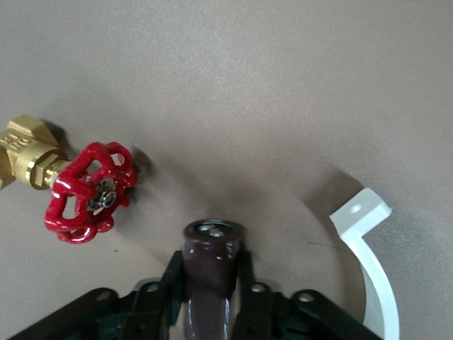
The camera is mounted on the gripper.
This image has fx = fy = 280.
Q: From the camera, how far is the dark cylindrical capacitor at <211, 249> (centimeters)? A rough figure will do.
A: Around 13 cm.
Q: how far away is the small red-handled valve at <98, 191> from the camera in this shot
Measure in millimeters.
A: Around 120 mm.
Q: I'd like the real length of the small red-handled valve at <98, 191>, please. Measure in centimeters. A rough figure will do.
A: Around 5 cm.
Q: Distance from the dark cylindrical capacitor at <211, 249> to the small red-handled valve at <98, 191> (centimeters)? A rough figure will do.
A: Around 6 cm.
